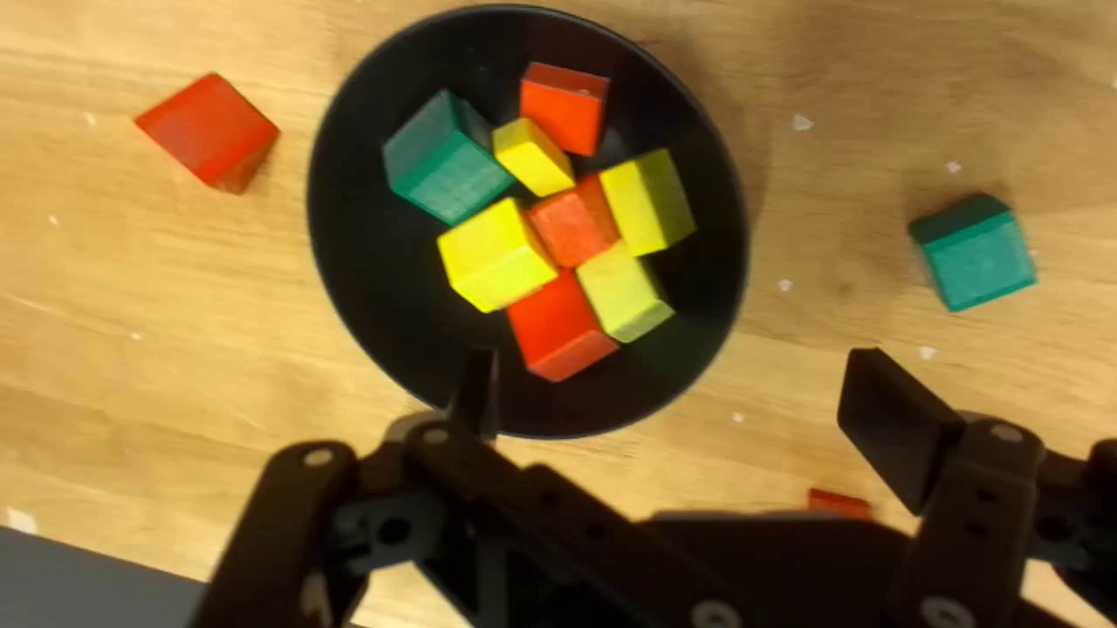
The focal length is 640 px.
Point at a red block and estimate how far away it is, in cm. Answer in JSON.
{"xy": [207, 125], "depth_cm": 29.1}
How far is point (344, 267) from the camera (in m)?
0.287
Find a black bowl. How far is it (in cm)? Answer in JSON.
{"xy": [467, 49], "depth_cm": 24.7}
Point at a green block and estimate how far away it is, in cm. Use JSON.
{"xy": [967, 236], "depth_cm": 24.9}
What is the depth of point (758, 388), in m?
0.324
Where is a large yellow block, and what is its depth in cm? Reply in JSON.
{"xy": [498, 264], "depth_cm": 27.3}
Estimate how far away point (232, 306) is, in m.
0.365
